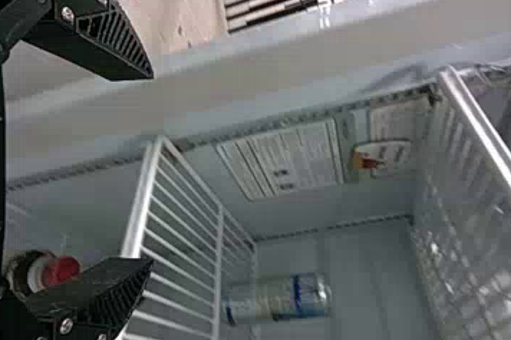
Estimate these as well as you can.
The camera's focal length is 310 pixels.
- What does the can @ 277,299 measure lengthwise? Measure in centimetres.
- around 13.0 centimetres
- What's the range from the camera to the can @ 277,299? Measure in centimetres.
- I'd say 36.3 centimetres.
